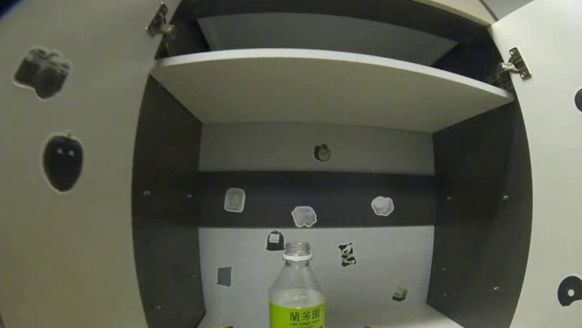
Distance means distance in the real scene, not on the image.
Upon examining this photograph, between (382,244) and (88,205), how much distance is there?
0.480 metres

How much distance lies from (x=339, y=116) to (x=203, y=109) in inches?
9.30

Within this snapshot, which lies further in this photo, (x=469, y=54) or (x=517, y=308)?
(x=469, y=54)

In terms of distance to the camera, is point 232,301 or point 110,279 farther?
point 232,301

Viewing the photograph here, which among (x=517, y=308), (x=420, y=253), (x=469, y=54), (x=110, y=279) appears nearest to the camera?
(x=110, y=279)

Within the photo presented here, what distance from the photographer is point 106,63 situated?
15.6 cm

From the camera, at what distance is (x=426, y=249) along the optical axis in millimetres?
472

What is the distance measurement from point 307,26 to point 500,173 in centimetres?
41.6

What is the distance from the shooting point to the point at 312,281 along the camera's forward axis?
0.232m

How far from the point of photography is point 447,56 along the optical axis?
1.408ft

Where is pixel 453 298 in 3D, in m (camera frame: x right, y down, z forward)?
(0.305, 0.265, 0.359)

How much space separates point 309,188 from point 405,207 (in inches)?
7.84

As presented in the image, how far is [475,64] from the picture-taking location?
345 mm

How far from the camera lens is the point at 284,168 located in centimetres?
48.2

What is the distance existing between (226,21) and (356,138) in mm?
348

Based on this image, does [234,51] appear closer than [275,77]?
Yes

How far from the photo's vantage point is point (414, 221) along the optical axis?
481 millimetres

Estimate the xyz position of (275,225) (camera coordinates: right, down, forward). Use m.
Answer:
(-0.029, 0.125, 0.460)

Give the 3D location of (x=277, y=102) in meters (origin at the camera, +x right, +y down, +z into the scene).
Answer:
(-0.021, -0.112, 0.407)

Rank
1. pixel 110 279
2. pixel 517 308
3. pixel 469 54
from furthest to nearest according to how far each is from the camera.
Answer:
pixel 469 54 → pixel 517 308 → pixel 110 279

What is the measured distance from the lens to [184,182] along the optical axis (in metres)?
0.394

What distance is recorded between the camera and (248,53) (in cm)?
27.4

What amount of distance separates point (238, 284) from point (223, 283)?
0.029 meters
